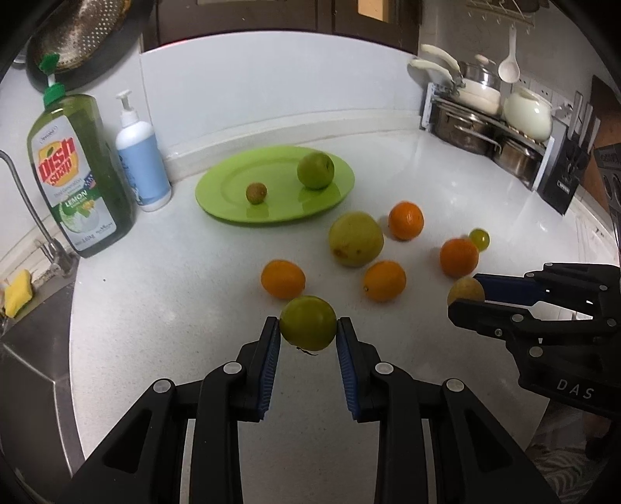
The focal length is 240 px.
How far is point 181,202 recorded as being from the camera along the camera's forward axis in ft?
1.020

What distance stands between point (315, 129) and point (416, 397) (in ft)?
1.674

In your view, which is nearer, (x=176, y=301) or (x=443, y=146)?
(x=176, y=301)

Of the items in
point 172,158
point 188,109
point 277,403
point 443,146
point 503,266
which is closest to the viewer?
point 277,403

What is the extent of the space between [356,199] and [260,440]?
288 millimetres

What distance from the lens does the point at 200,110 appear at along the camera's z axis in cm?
31.6

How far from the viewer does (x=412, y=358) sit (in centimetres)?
16.0

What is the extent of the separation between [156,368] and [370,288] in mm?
187

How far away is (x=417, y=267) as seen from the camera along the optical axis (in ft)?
0.731

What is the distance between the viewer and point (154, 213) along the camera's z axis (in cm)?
29.7

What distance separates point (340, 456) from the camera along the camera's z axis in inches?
4.49

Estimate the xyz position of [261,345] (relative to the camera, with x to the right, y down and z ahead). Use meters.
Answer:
(-0.019, 0.035, 0.095)

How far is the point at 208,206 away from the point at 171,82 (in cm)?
24.1

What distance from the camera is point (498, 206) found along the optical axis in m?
0.321

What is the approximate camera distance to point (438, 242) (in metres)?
0.249

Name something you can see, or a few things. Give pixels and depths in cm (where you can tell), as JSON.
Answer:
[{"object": "green apple", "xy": [315, 170], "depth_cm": 28.0}, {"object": "white-blue pump bottle", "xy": [143, 163], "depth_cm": 24.4}, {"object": "small brown fruit", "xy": [256, 193], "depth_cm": 27.4}, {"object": "green dish-soap bottle", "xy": [78, 174]}, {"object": "large yellow-green fruit", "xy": [355, 239], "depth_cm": 19.4}, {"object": "pot rack", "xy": [496, 121]}]

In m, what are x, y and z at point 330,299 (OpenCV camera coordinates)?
(0.020, 0.030, 0.200)

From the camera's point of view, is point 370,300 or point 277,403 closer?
point 277,403
